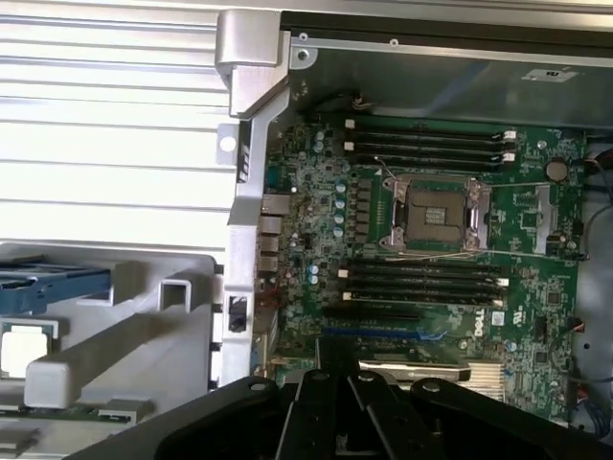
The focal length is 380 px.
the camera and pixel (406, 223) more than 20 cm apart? Yes.
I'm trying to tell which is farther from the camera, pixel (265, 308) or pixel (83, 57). Pixel (83, 57).
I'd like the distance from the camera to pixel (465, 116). 34.6 cm.
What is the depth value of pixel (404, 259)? 35.6 cm.
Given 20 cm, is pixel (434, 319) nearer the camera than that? No.
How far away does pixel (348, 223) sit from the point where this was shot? 35.9 cm.
